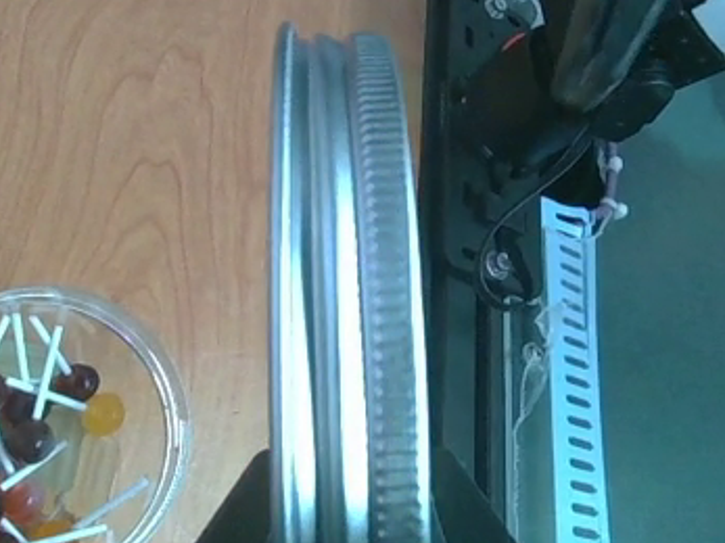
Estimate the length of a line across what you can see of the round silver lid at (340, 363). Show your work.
Actual size ≈ 1.2 cm
Edges: (272, 363), (425, 363)
Apparent size = 425 - 272 = 153 px
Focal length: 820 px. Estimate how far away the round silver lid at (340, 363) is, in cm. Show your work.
Distance from the camera = focal length · actual size / apparent size = 820 · 1.2 / 153 = 6.4 cm
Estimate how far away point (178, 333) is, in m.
0.32
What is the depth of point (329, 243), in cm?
6.9
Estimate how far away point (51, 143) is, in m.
0.32
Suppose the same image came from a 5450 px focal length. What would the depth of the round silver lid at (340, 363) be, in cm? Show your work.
Distance from the camera = focal length · actual size / apparent size = 5450 · 1.2 / 153 = 42.7 cm
